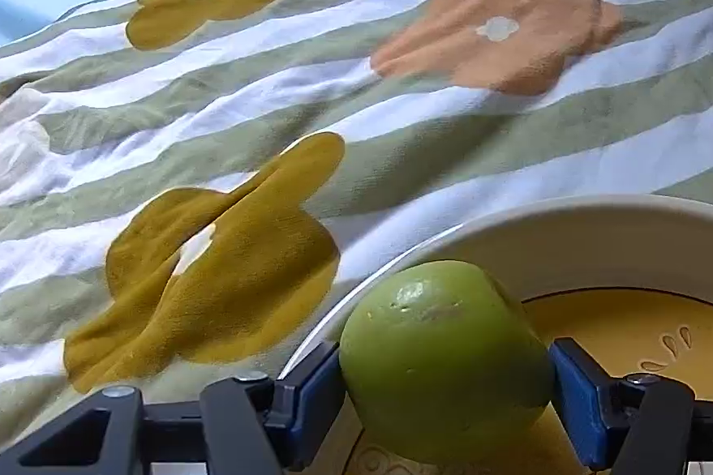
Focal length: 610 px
width (the green apple):
45 mm
distance camera to the green apple:
128 mm
